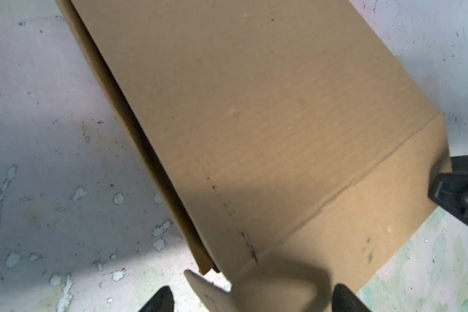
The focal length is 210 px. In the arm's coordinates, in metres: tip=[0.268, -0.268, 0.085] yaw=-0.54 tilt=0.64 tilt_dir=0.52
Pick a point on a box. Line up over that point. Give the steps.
Box: pixel (288, 132)
Going straight down, the gripper lands at: (249, 295)
Offset right in the image: about 0.017 m
Offset up in the image: about 0.069 m
Image right, in the arm's axes = (cos(yaw), sin(yaw)) = (cos(-0.54), sin(-0.54)) = (0.858, -0.514)
Image up, in the arm's axes = (-sin(yaw), cos(yaw)) = (0.514, 0.858)
Move = offset right * image right + offset up * image up = 0.017 * (0.858, -0.514) + 0.069 * (0.514, 0.858) = (0.050, 0.050) m
Target = tip + move = (0.268, -0.268) + (0.050, 0.050) = (0.318, -0.218) m
Distance to move = sqrt(0.050^2 + 0.050^2) = 0.071 m
Lined up already (within 0.02 m)? 0.071 >= 0.02, so no
